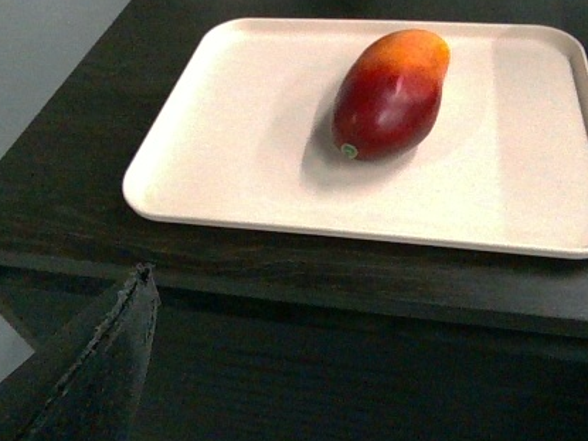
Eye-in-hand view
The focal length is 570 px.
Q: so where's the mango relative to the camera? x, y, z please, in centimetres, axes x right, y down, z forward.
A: (3.7, -3.4, 34.6)
